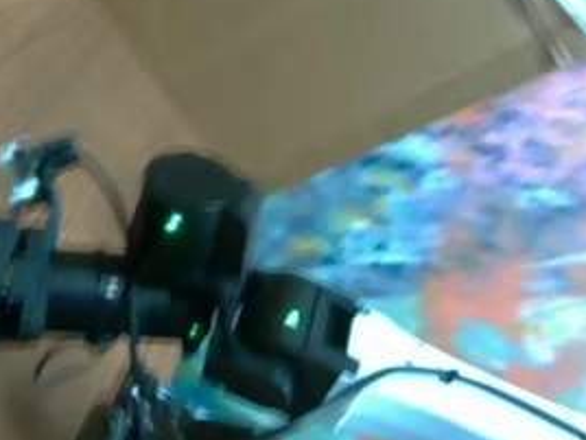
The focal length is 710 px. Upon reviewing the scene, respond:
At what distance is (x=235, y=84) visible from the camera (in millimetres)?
968

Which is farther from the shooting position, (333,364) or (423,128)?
(423,128)

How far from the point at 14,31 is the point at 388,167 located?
21.47 inches

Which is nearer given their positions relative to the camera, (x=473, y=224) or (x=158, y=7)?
(x=158, y=7)

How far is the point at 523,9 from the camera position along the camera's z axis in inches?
34.22

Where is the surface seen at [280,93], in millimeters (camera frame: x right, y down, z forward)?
(-19, -171, 968)

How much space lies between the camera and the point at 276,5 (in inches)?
35.34

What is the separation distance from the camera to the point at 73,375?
649mm

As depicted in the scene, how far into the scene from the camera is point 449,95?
0.944 m

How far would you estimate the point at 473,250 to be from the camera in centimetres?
110.7

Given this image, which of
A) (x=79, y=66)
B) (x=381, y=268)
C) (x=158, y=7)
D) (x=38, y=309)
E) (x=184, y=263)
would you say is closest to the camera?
(x=38, y=309)

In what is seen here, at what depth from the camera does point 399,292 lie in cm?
117.3

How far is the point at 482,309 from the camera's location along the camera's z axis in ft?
3.833

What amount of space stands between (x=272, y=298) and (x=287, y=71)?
56.8 centimetres

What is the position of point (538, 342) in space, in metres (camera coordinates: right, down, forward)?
(0.362, 0.184, 1.189)

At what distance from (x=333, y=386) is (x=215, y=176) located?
13.9cm

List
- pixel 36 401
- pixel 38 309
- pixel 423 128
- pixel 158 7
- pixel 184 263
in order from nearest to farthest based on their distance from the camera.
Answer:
pixel 38 309 → pixel 184 263 → pixel 36 401 → pixel 158 7 → pixel 423 128

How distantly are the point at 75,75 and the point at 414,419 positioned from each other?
1.871 ft

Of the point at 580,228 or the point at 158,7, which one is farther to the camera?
the point at 580,228

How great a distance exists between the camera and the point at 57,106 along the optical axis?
0.762 meters

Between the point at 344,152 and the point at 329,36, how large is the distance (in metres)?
0.171

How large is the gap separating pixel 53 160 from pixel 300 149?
0.604m

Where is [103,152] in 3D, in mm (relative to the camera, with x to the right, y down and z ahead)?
(-220, -79, 807)
